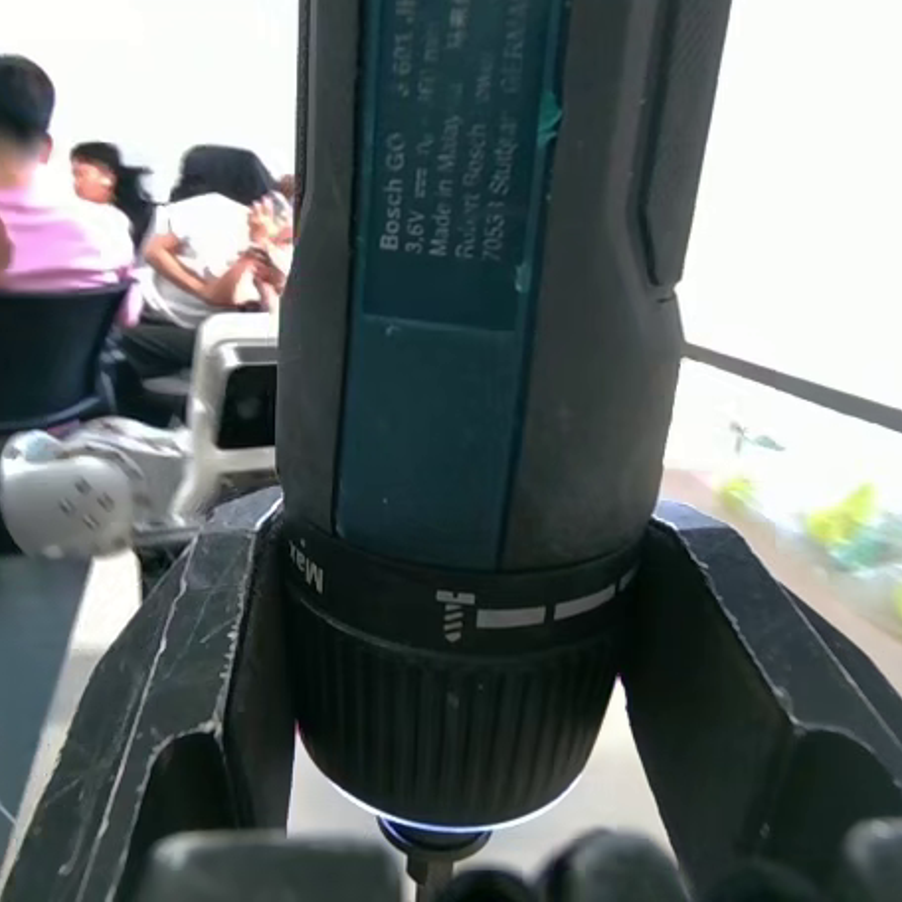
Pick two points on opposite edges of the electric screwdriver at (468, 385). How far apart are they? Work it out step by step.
Real size: about 3.5 cm
Endpoints: (280, 374), (673, 398)
Size in the image = sqrt((673 - 280)^2 + (398 - 374)^2) = 394 px
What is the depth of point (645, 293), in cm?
6.4
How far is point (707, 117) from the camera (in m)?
0.063
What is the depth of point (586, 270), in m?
0.061
